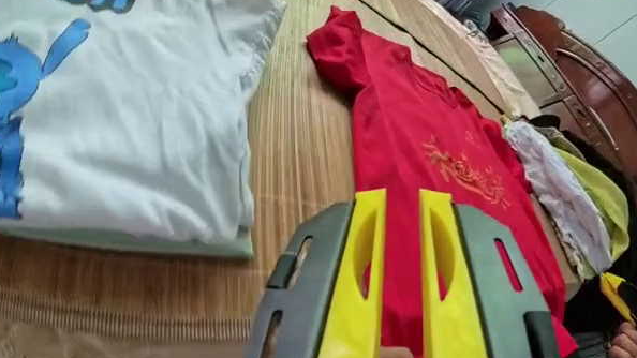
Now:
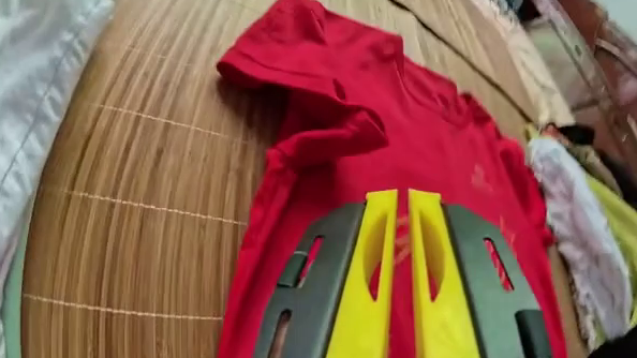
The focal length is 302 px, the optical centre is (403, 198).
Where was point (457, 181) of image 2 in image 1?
[456, 136]
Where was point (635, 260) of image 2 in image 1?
[604, 205]
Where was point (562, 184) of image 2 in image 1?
[534, 151]
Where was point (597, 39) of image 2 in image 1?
[557, 46]
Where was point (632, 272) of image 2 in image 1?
[603, 213]
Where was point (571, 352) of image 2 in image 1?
[563, 277]
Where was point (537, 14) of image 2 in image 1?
[504, 32]
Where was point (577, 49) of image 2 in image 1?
[540, 58]
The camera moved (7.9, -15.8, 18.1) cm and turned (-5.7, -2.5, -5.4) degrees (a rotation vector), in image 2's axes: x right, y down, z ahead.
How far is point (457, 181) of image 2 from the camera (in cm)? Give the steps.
In image 1: (456, 136)
Lens distortion: small
With the camera's turn undone = (456, 136) rotated by (5.7, 2.5, 5.4) degrees = (478, 109)
Shift in y = 109 - 181 = -72 px
Pixels from centre = 109 - 198 = -89 px
Depth = (focal length · move down - pixels from centre · move ahead) / shift = (302 · (-15.8) - (-89) · 18.1) / (-72) = (-4771.6 - (-1610.9)) / (-72) = -3160.7 / (-72) = 43.9 cm
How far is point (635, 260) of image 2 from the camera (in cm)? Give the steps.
In image 1: (604, 205)
Lens distortion: too large to triangulate
Depth by eye ≈ 65.3 cm
